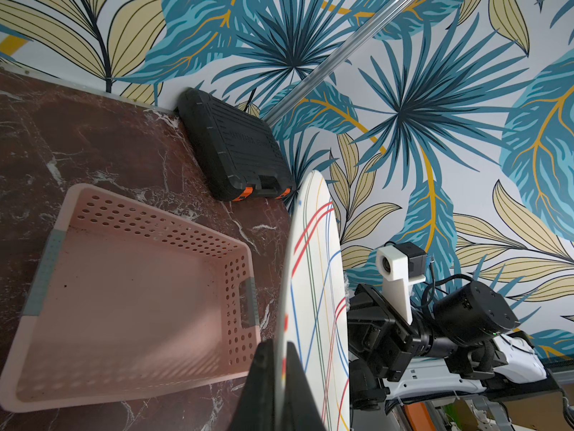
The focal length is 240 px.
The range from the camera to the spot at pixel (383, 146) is 77.8 cm.
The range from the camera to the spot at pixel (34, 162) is 31.2 cm.
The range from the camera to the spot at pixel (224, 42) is 54.5 cm.
